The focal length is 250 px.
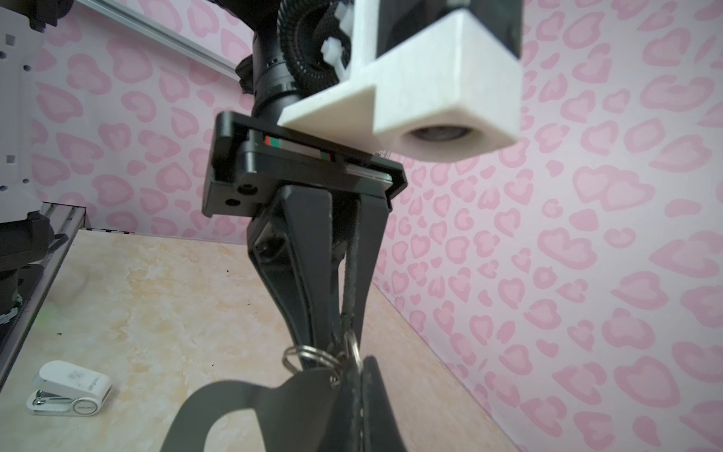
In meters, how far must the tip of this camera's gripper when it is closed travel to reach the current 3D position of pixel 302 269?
0.042

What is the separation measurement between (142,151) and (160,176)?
2.42 inches

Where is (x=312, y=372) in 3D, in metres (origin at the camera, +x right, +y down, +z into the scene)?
(-0.020, 0.057, 0.105)

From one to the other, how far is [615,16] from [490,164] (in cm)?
33.8

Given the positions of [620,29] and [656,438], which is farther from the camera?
[620,29]

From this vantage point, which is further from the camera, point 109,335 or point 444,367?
point 444,367

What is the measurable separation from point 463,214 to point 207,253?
0.670 metres

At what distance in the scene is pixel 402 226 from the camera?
843 millimetres

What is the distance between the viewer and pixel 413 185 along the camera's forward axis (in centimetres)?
83.3

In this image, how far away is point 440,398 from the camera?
1.741 ft

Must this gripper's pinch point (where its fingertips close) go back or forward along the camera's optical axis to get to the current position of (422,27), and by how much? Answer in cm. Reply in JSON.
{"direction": "back", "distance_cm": 3.8}

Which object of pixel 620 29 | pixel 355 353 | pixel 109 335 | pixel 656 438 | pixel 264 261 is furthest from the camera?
pixel 620 29

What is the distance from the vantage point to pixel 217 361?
0.399 meters

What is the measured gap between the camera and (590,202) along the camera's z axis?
505mm

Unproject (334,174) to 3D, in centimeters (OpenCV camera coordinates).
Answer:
(-1.1, -2.3, 11.8)

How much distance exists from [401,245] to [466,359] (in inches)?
13.71

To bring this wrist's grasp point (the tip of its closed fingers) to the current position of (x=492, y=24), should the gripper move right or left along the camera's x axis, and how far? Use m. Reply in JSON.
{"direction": "right", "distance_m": 0.029}

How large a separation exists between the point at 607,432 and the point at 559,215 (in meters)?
0.373

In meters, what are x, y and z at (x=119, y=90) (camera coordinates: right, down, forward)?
(-0.496, -0.265, 0.523)

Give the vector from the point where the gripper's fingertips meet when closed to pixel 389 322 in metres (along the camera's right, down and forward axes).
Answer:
(0.084, 0.194, 0.597)

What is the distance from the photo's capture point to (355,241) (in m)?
0.119

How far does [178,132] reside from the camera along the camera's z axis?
60.1 centimetres

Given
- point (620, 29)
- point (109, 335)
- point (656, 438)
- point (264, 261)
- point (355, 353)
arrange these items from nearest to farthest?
point (355, 353), point (264, 261), point (109, 335), point (656, 438), point (620, 29)

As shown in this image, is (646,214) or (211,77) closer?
(646,214)

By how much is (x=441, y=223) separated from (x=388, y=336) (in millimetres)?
333

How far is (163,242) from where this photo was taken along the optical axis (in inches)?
22.96

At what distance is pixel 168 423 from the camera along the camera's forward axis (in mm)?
306
